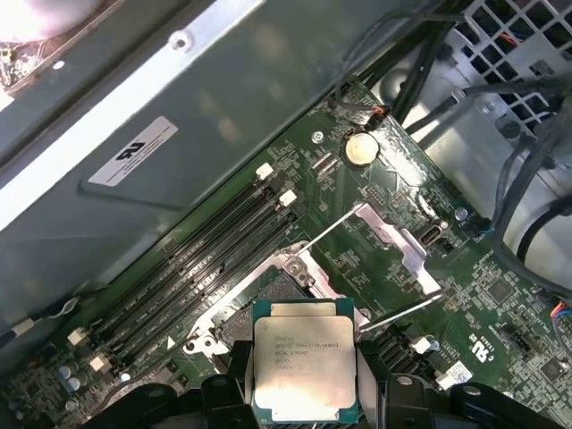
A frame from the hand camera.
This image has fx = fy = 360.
### Measured from the camera, is the point at x=206, y=14 farther than the point at x=457, y=368? Yes or no?
no

### Give the depth of the point at x=116, y=128 relative to the camera.
7 cm

### Length of the straight line joining the point at x=206, y=14 and the point at x=457, y=368?
23 cm

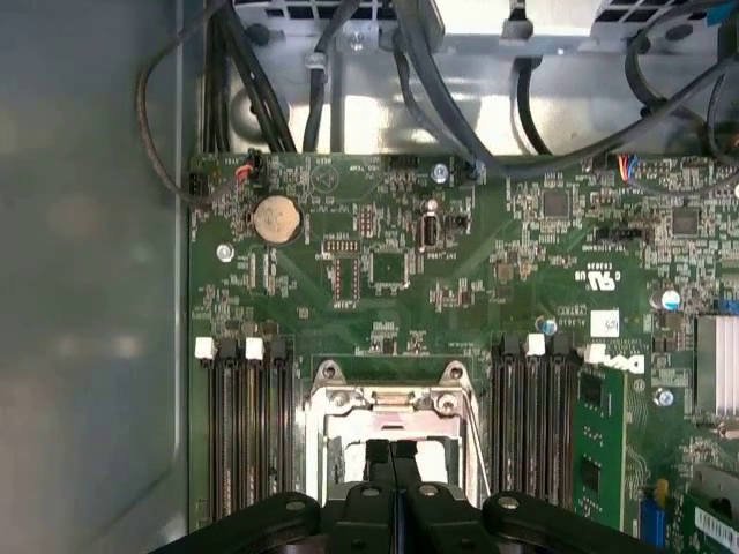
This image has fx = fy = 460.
### Measured from the camera, is the point at x=545, y=406 farther than the point at x=392, y=498? Yes or no?
yes

### Give the depth of the point at x=229, y=225 relative to the camera.
20 cm

### Length of the straight line joining the point at x=392, y=498 and the point at x=356, y=443?
8 cm

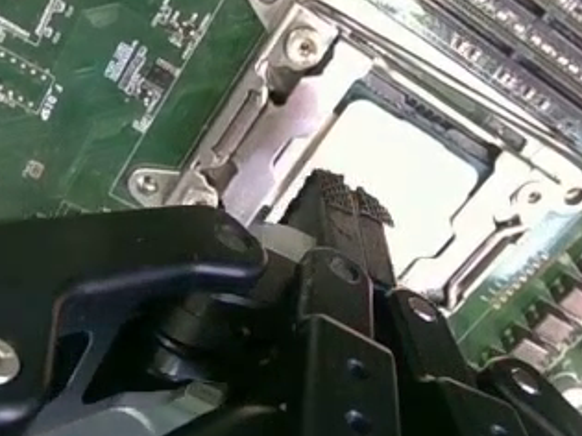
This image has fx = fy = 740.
### Measured from the camera, is the point at x=279, y=39 farther than the point at x=23, y=311? Yes or no?
yes

### Give the depth of the point at x=180, y=339 relative to the camera.
11 cm

### Length of the straight line joining the point at x=359, y=279 and the point at x=180, y=339?
3 cm

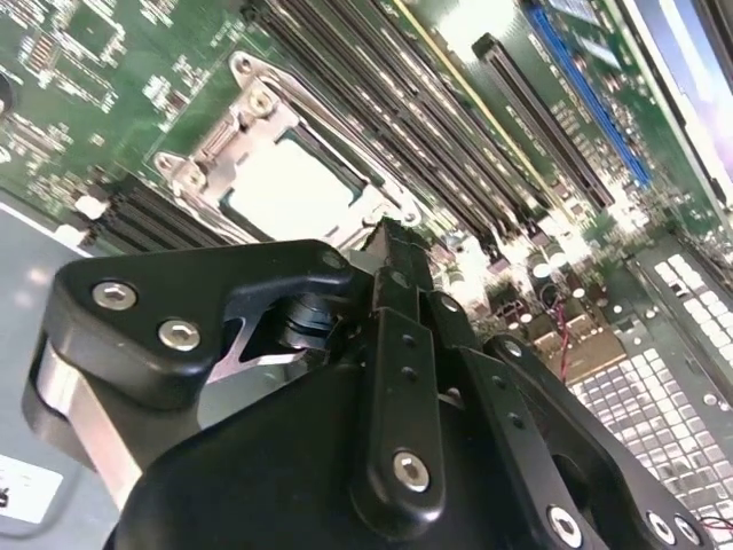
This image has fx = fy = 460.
### Measured from the camera, is the point at x=546, y=285 farther than the point at x=164, y=283? Yes or no?
yes

### Give the depth of the point at x=716, y=386 relative to the camera.
18 cm

### Length of the straight line joining the point at x=277, y=323 and the point at x=164, y=283?
3 cm

